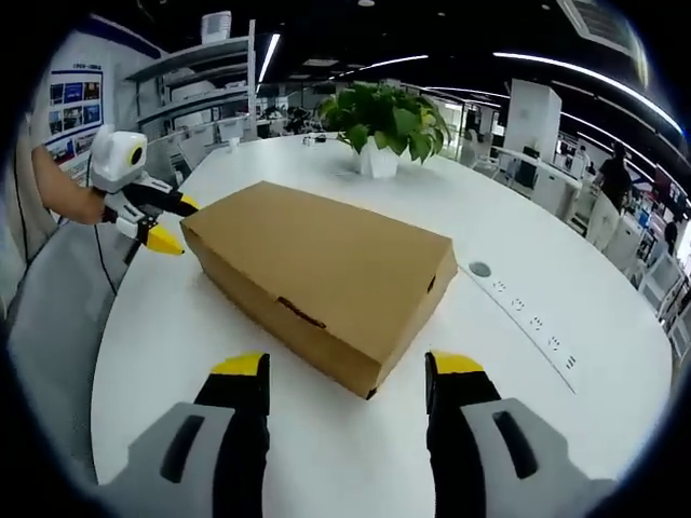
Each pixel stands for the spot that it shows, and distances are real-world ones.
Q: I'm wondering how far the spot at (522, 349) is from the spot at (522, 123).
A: 558.9 cm
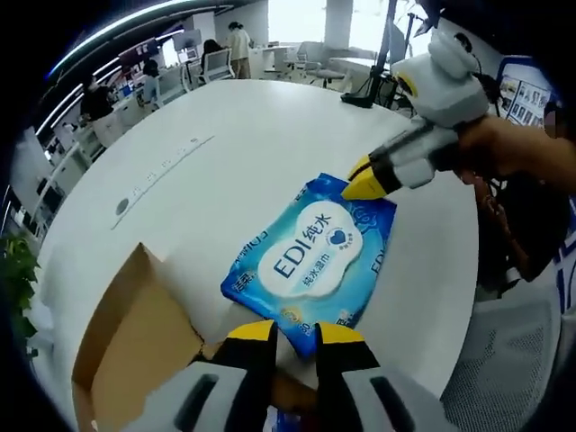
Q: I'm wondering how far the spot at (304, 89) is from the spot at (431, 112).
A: 57.2 cm
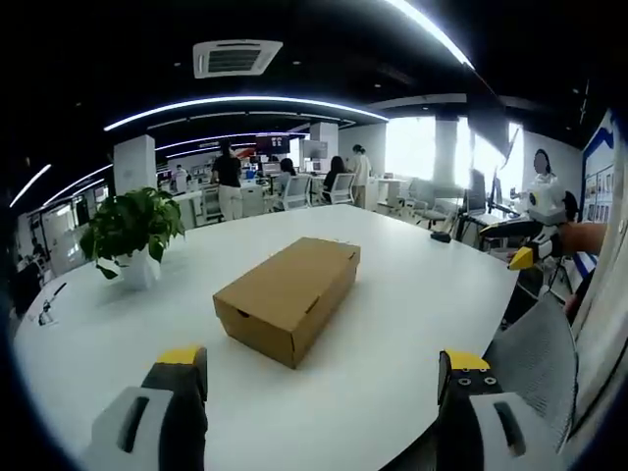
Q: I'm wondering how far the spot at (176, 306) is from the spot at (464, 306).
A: 68.9 cm
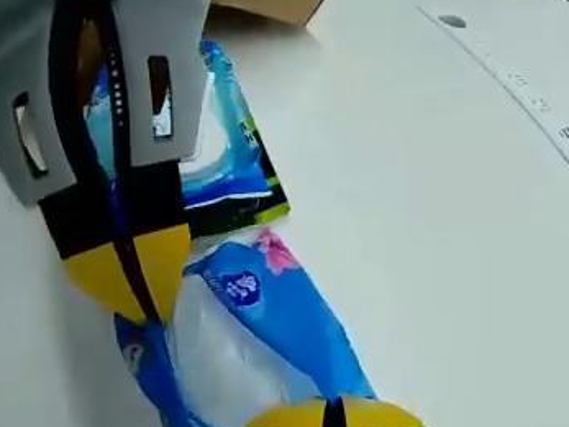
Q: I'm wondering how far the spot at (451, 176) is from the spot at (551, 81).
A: 26.0 cm
